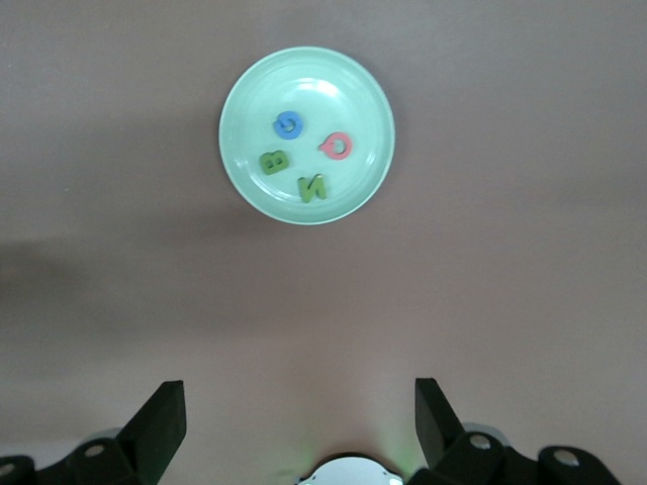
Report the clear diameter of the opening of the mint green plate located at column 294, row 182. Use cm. 19
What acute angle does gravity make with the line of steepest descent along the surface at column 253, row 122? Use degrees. 82
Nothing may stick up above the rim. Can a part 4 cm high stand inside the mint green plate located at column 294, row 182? No
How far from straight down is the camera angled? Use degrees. 22
